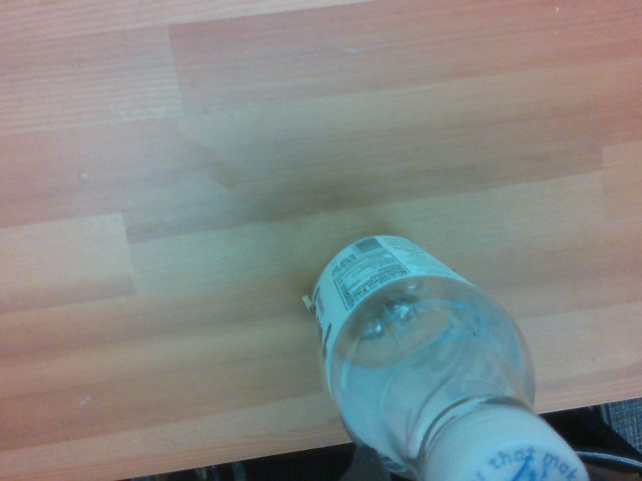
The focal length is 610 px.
[request] How far away from the viewer does the point at (117, 169) sit? Answer in a sentence.
[reply] It's about 296 mm away.
[request] How far away from the viewer does the bottle seen at (422, 352) sit? Answer in a sentence.
[reply] It's about 173 mm away.
[request] How far away from the viewer does the point at (369, 139) sit? Answer in a sentence.
[reply] It's about 305 mm away.
[request] How far away from the viewer does the point at (57, 317) sit? Answer in a sentence.
[reply] It's about 302 mm away.
[request] How far away from the viewer does the point at (269, 64) sit? Answer in a sentence.
[reply] It's about 296 mm away.
[request] How far away from the viewer does the point at (83, 177) sit? Answer in a sentence.
[reply] It's about 295 mm away.
